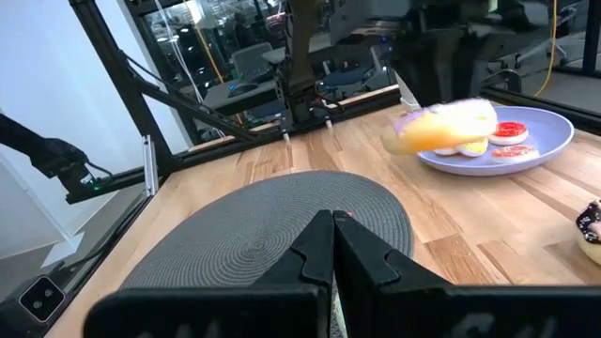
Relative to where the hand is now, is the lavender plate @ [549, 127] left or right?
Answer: right
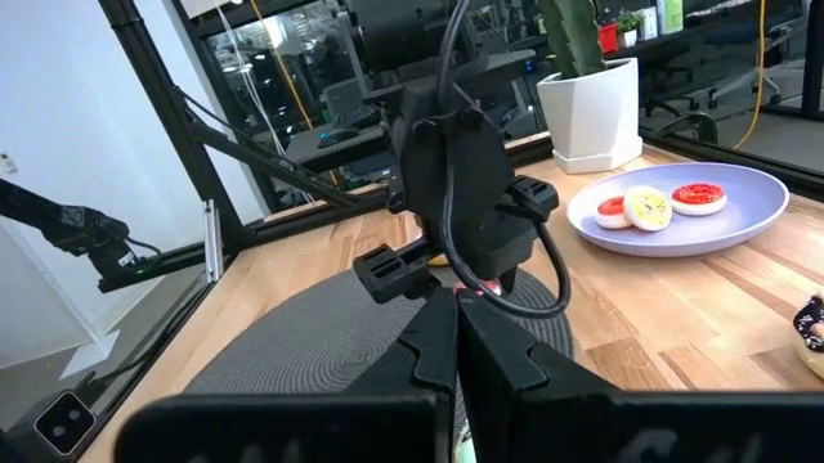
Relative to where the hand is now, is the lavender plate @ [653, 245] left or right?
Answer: right
